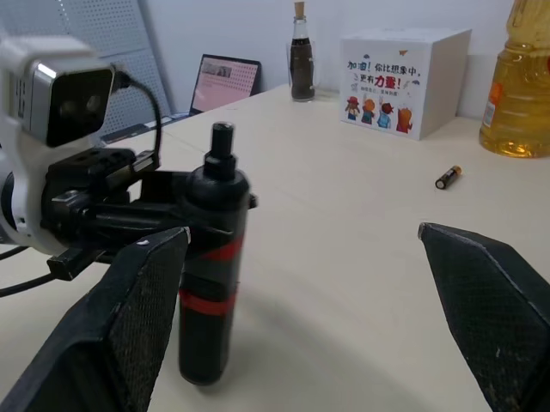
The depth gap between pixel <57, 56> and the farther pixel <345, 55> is 434 millimetres.
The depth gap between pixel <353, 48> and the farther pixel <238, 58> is 463 millimetres.
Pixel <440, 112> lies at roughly 568 millimetres from the camera.
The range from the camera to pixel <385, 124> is 584 millimetres.
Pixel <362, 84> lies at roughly 583 millimetres from the camera.
